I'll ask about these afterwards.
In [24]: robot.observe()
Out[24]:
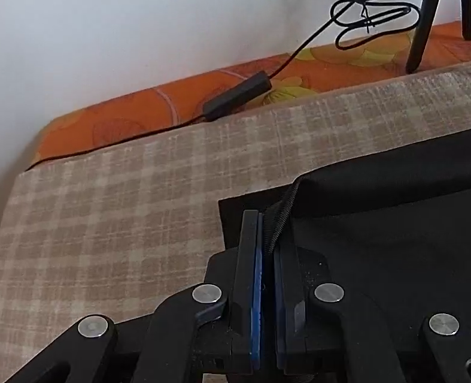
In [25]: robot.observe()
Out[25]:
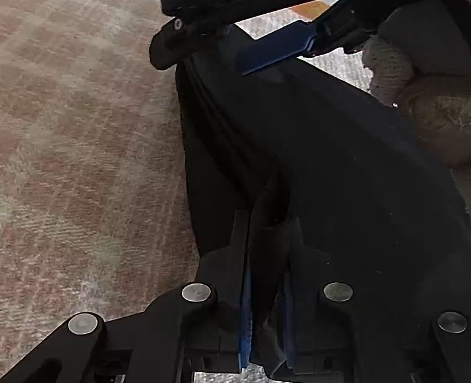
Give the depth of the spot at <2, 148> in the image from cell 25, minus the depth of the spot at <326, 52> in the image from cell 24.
-225 mm
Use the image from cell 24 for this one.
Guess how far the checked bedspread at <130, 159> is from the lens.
336 mm
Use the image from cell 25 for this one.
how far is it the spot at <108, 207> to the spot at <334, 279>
98 mm
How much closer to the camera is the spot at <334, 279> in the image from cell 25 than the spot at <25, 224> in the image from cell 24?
235 mm
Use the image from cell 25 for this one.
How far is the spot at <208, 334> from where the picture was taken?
78 mm
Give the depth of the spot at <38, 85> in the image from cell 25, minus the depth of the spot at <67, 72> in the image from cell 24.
-229 mm
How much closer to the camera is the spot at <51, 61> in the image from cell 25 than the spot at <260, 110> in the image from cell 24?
147 mm
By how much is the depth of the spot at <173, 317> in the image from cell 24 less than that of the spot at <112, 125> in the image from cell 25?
95 mm
